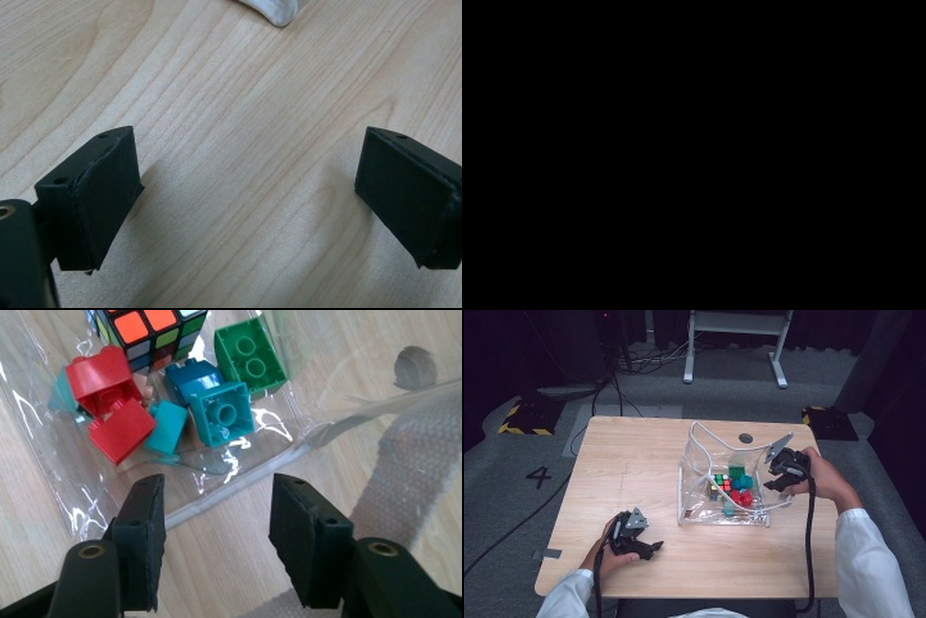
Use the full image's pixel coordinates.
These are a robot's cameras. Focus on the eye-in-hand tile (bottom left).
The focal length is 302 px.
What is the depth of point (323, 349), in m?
0.257
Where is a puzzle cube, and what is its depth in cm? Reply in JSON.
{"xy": [150, 330], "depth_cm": 16.5}
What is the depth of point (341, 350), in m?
0.261
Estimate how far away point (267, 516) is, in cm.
23.8
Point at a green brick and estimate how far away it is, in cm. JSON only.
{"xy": [249, 353], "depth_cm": 19.4}
